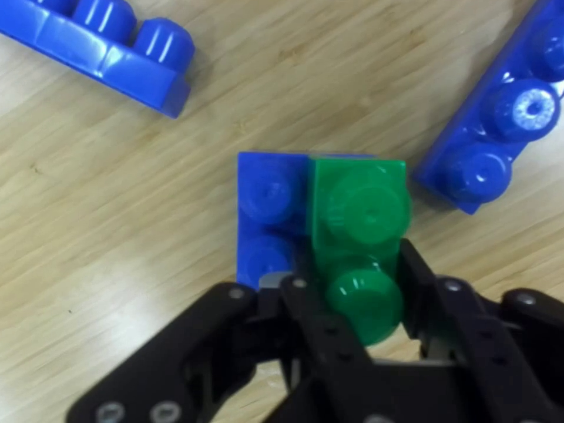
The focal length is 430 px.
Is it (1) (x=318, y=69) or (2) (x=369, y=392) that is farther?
(1) (x=318, y=69)

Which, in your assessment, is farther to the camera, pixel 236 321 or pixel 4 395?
pixel 4 395

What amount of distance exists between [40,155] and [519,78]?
241 millimetres

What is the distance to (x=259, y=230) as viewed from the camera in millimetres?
190

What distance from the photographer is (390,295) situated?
13.7 cm

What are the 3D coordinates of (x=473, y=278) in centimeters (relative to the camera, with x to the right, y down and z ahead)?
(10.2, 3.6, 23.1)

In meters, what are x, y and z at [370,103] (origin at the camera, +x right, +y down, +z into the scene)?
(0.045, -0.055, 0.219)

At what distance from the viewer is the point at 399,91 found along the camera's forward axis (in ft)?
0.712

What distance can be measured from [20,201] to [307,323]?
0.687 ft

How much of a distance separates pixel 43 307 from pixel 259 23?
0.656 ft

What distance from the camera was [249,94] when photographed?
0.729 ft

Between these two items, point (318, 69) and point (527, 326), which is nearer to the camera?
point (527, 326)

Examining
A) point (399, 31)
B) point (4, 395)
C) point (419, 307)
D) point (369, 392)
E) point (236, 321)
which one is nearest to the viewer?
point (369, 392)

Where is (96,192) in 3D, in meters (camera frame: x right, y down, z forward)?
(-0.102, -0.011, 0.236)

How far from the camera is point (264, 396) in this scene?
25.2 centimetres

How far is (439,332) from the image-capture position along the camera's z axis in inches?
4.65

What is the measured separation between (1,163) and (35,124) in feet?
0.100

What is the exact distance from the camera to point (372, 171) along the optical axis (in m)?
0.144

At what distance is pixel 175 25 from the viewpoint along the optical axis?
200 mm

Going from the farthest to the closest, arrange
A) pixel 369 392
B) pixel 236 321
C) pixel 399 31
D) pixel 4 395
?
pixel 4 395 > pixel 399 31 > pixel 236 321 > pixel 369 392

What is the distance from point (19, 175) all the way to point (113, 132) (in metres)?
0.060

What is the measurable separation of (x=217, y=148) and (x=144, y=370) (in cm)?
15.4

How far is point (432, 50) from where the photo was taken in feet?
0.698
